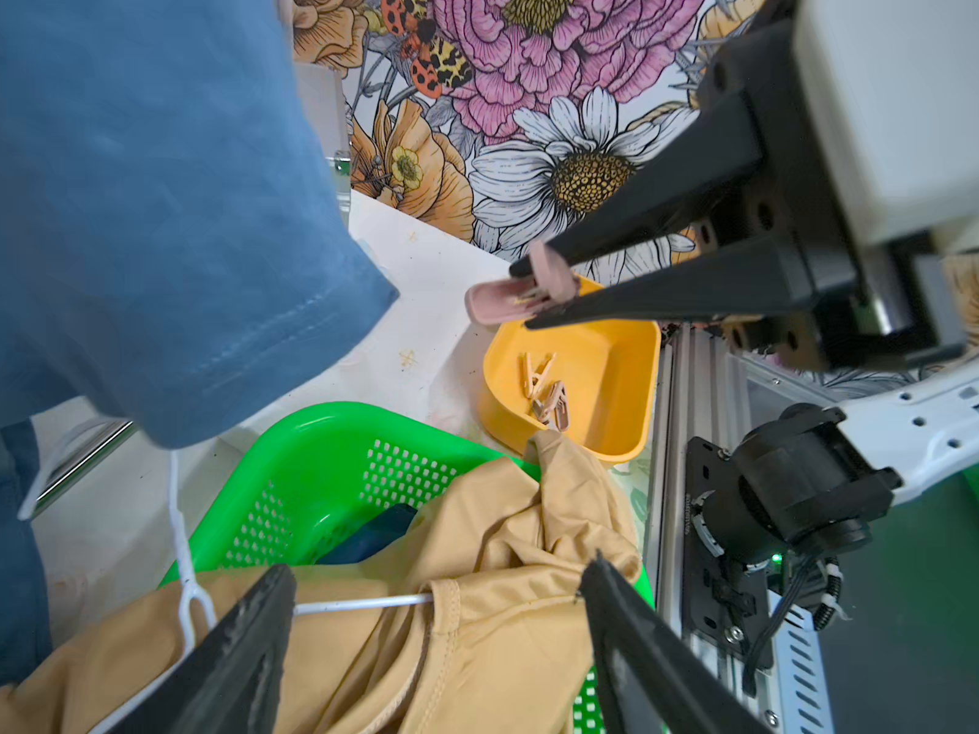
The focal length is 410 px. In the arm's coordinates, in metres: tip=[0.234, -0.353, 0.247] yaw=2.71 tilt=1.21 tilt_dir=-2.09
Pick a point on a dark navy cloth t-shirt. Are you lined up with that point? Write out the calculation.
Dark navy cloth t-shirt: at (372, 533)
Where the gripper would land if lowered vertically: (387, 670)
Gap right in the picture ≈ -0.010 m
Gap up in the picture ≈ 0.082 m
Picture right, in the arm's axes = (cos(yaw), sin(yaw)) = (cos(2.71), sin(2.71)) = (-0.908, 0.418)
Picture up, in the arm's axes = (-sin(yaw), cos(yaw)) = (-0.418, -0.908)
Move = gap right × picture right + gap up × picture up = -0.010 × (-0.908, 0.418) + 0.082 × (-0.418, -0.908) = (-0.025, -0.079) m
New position = tip + move = (0.234, -0.353) + (-0.025, -0.079) = (0.209, -0.432) m
Length of the move = √((-0.025)² + (-0.079)²) = 0.083 m
Lined up (within 0.02 m)? 0.083 ≥ 0.02, so no
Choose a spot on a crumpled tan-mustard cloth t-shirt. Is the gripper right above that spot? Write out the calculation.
Crumpled tan-mustard cloth t-shirt: at (505, 509)
Where the gripper would land if lowered vertically: (387, 670)
Gap right in the picture ≈ 0.066 m
Gap up in the picture ≈ 0.078 m
Picture right, in the arm's axes = (cos(yaw), sin(yaw)) = (cos(2.71), sin(2.71)) = (-0.908, 0.418)
Picture up, in the arm's axes = (-sin(yaw), cos(yaw)) = (-0.418, -0.908)
Move = gap right × picture right + gap up × picture up = 0.066 × (-0.908, 0.418) + 0.078 × (-0.418, -0.908) = (-0.093, -0.043) m
New position = tip + move = (0.234, -0.353) + (-0.093, -0.043) = (0.141, -0.396) m
Length of the move = √((-0.093)² + (-0.043)²) = 0.102 m
Lined up (within 0.02 m)? 0.102 ≥ 0.02, so no
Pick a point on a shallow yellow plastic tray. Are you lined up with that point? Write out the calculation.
Shallow yellow plastic tray: at (620, 381)
Where the gripper would land if lowered vertically: (387, 670)
Gap right in the picture ≈ 0.261 m
Gap up in the picture ≈ 0.275 m
Picture right, in the arm's axes = (cos(yaw), sin(yaw)) = (cos(2.71), sin(2.71)) = (-0.908, 0.418)
Picture up, in the arm's axes = (-sin(yaw), cos(yaw)) = (-0.418, -0.908)
Move = gap right × picture right + gap up × picture up = 0.261 × (-0.908, 0.418) + 0.275 × (-0.418, -0.908) = (-0.352, -0.141) m
New position = tip + move = (0.234, -0.353) + (-0.352, -0.141) = (-0.118, -0.494) m
Length of the move = √((-0.352)² + (-0.141)²) = 0.379 m
Lined up (within 0.02 m)? 0.379 ≥ 0.02, so no
